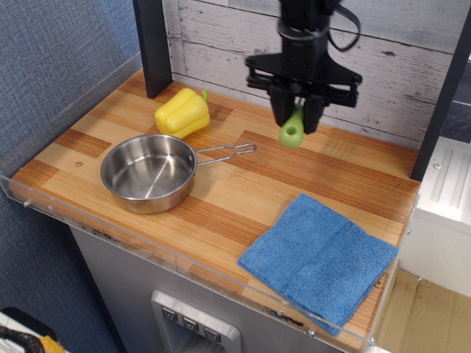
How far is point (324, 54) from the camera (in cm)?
39.4
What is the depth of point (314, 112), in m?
0.40
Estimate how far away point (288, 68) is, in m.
0.38
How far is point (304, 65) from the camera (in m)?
0.37
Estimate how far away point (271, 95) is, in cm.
40.3
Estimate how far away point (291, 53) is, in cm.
36.3
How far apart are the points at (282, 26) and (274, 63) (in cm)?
4.7
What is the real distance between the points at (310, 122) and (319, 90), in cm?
3.5
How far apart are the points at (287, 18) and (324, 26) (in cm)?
2.9
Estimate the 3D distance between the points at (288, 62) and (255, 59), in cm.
4.0
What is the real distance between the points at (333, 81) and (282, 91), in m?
0.05
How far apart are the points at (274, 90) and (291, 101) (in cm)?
4.0
